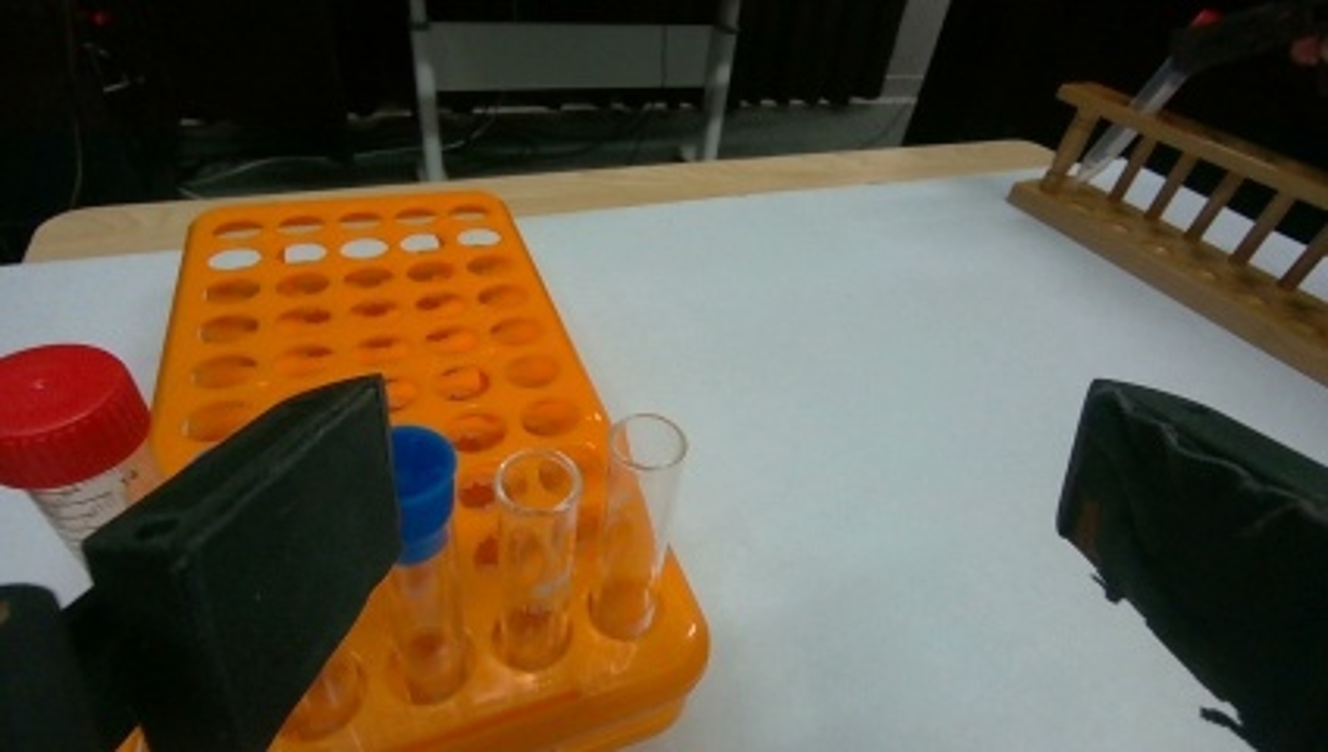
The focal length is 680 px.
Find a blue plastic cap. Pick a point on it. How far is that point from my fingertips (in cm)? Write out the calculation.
Where the fingertips would meet: pixel (727, 417), depth: about 11.2 cm
Blue plastic cap: pixel (421, 449), depth: about 10.9 cm
Ahead = object depth - fingertip depth = 10.9 - 11.2 = -0.3 cm
Right of the fingertips: about -4.9 cm
Down from the fingertips: about 0.5 cm
Distance = sqrt(ahead^2 + right^2 + down^2) = sqrt((-0.3)^2 + (-4.9)^2 + 0.5^2) = 4.9 cm
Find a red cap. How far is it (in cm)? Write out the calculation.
Position in the image: (70, 399)
Edge pixels: (75, 346), (75, 480)
Size in pixels = 480 - 346 = 134 px
Real size: about 2.1 cm
Distance from the camera = focal length * real size / size in pixels = 680 * 2.1 / 134 = 10.7 cm
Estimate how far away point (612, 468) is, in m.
0.133
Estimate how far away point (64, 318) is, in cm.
28.6
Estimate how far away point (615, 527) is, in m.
0.143
